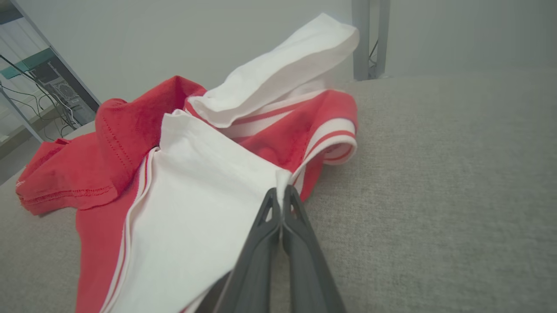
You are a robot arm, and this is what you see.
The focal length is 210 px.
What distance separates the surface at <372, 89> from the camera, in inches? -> 8.7in or so.
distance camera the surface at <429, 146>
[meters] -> 0.142m.
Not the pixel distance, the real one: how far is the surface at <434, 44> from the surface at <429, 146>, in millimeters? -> About 437mm, straight-line.
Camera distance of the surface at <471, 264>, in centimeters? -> Close to 9.0cm.
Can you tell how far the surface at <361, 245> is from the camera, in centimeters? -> Its depth is about 10.9cm.
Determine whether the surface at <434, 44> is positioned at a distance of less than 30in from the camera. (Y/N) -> Y
